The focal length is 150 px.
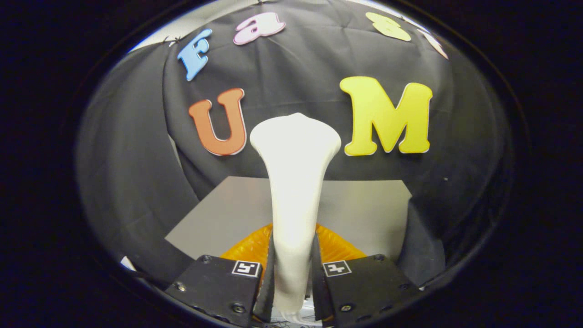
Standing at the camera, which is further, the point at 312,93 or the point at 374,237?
the point at 312,93

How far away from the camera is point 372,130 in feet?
1.380

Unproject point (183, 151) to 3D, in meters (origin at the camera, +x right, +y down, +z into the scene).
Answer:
(-0.515, -0.074, 0.522)

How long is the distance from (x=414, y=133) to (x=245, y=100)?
23.64 inches

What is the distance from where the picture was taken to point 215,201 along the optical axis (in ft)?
0.987

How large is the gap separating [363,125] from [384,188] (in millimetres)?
238

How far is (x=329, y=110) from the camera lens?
423 millimetres

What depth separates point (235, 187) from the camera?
362 mm

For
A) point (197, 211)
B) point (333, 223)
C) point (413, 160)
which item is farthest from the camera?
point (413, 160)

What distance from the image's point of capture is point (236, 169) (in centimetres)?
56.6

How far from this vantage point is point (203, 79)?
0.384m

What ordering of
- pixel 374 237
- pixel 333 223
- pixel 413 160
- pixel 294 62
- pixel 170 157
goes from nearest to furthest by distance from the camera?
pixel 374 237, pixel 333 223, pixel 294 62, pixel 413 160, pixel 170 157

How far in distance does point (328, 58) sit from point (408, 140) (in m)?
0.416

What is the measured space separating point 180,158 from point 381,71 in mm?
941

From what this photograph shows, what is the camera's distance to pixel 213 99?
429 millimetres

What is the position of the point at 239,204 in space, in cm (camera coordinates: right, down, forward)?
(-12.1, 9.5, 28.9)

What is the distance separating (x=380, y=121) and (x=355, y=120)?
0.288ft

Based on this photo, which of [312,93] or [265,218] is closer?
[265,218]

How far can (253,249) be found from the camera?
0.088 m

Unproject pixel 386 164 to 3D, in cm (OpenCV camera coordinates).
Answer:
(33.5, -0.5, 46.4)

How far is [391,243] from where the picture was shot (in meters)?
0.154

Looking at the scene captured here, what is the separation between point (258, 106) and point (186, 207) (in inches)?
24.61

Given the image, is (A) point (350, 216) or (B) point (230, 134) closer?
(A) point (350, 216)
